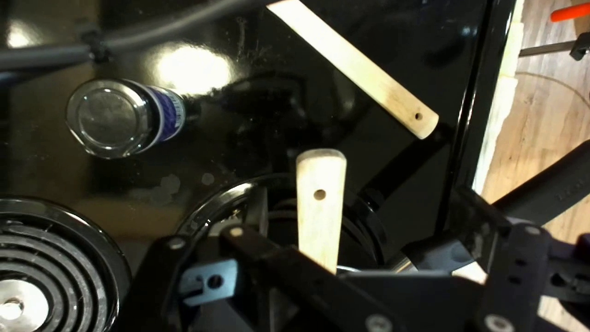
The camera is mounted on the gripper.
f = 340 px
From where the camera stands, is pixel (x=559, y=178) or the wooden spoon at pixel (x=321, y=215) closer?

It's the wooden spoon at pixel (x=321, y=215).

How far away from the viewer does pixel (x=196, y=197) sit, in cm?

31 cm.

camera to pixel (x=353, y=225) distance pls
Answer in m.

The camera is 0.32 m from pixel (x=353, y=225).

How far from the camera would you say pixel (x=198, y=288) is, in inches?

I'd estimate 4 in.

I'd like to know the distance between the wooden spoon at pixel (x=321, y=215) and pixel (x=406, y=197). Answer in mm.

My estimate is 188 mm.

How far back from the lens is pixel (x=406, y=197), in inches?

13 in from the camera.

